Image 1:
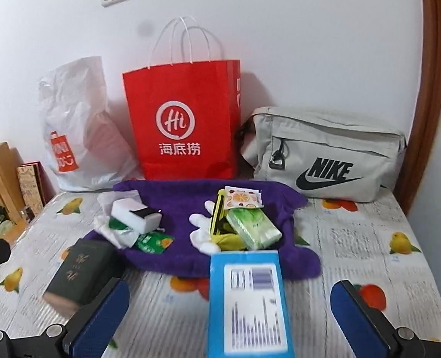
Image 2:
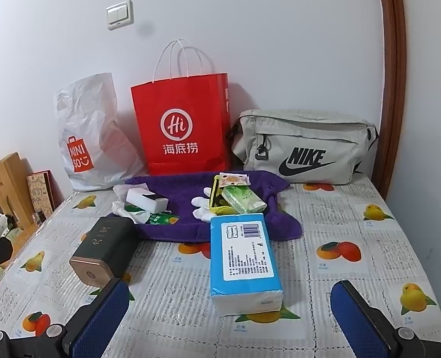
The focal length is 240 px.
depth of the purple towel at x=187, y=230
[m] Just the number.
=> 0.414
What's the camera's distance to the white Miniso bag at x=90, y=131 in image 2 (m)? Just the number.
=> 0.545
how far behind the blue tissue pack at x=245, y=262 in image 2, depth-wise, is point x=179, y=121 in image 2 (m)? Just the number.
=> 0.286
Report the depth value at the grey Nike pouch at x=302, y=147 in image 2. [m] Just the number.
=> 0.551
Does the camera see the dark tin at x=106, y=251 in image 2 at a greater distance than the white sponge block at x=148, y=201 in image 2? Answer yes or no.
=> No.
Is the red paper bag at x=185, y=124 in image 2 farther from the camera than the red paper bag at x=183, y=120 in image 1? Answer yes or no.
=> Yes.
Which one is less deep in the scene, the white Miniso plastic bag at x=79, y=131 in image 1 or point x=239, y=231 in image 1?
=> point x=239, y=231 in image 1
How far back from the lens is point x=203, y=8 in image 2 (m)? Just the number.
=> 0.556
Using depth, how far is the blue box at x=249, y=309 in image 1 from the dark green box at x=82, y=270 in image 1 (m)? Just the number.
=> 0.228
